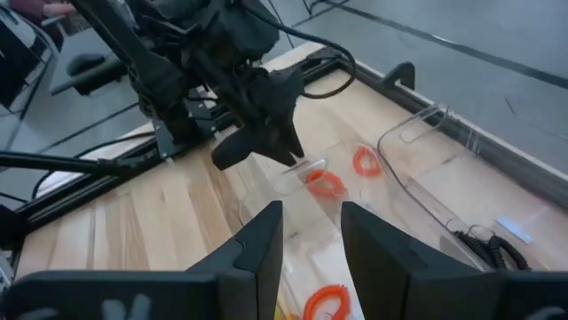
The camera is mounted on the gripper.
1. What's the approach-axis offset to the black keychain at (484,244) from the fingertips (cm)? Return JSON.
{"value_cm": 16.6}
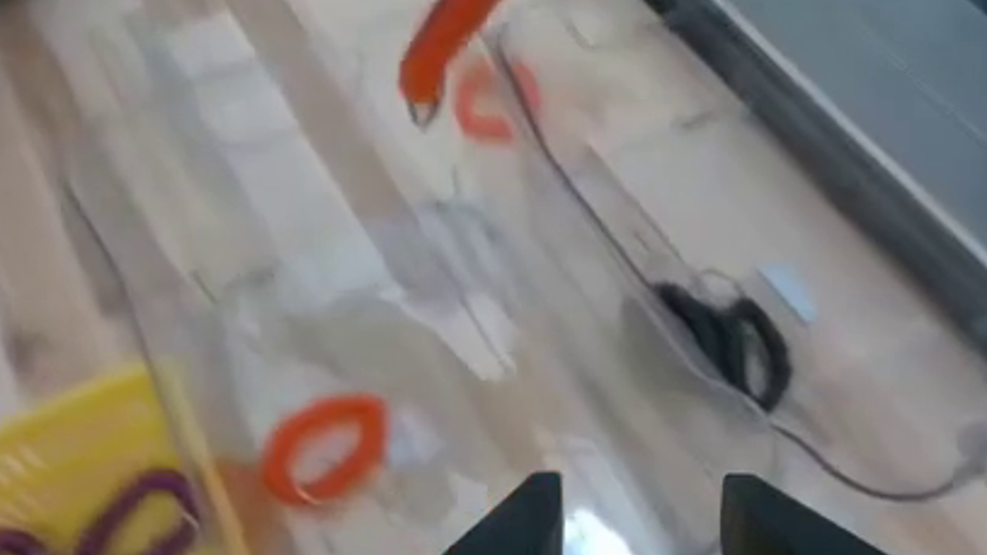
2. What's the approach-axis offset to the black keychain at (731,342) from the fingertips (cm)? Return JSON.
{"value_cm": 24.6}
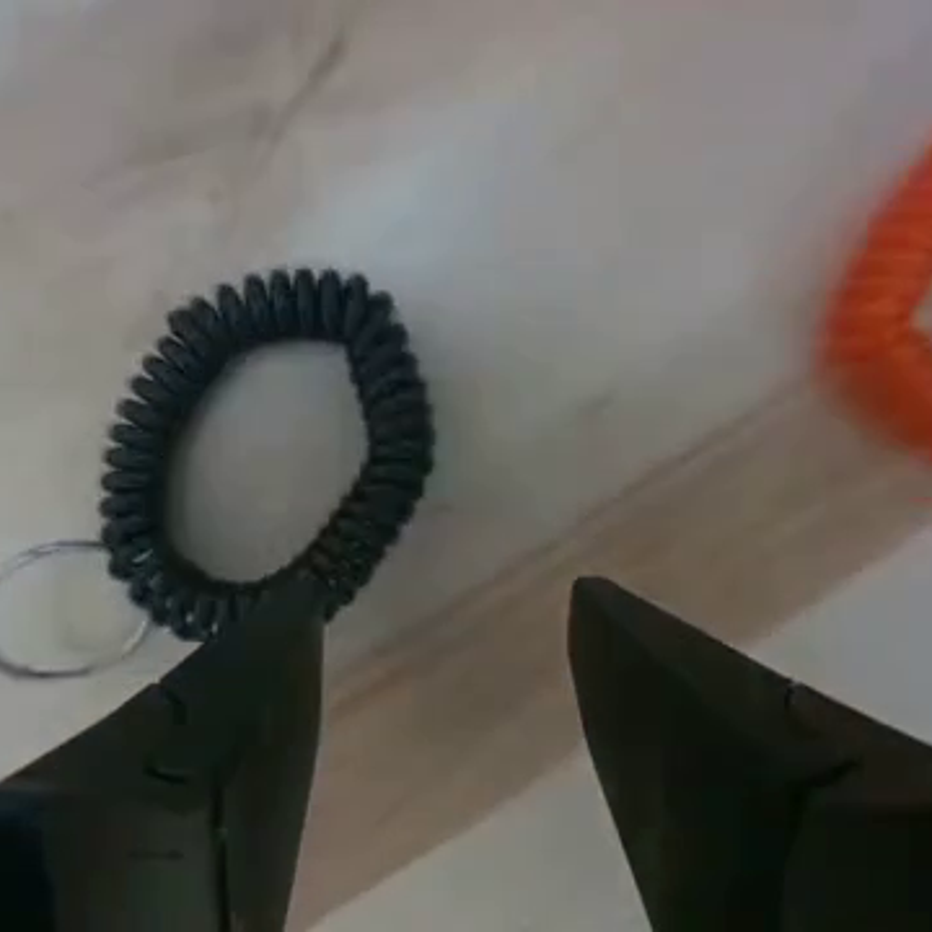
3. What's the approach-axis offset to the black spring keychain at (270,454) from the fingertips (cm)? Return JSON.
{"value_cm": 1.7}
